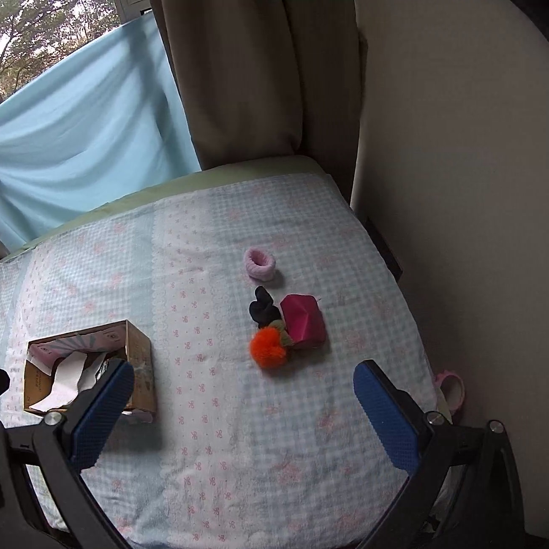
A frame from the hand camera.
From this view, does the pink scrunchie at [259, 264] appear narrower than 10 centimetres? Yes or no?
yes

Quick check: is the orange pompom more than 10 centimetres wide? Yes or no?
no

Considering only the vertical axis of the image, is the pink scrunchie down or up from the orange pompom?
up

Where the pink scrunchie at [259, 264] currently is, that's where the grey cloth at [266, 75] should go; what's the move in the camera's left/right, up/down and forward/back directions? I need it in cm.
left: 3.0, down: 54.2, forward: 1.8

